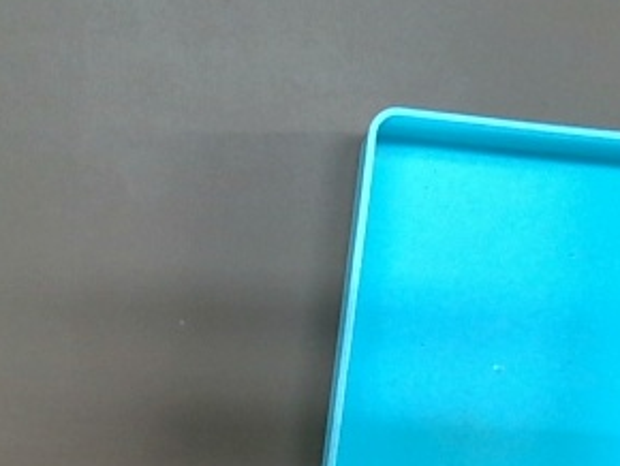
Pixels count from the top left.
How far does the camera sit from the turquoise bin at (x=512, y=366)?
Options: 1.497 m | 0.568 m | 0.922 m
0.568 m
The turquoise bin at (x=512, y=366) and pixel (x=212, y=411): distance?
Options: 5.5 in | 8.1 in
8.1 in
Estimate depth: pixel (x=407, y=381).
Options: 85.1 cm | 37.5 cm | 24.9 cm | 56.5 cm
56.5 cm
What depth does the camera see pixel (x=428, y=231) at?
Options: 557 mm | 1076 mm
557 mm
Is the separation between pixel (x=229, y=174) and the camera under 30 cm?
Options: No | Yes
No
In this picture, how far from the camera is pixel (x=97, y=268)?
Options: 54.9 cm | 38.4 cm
54.9 cm
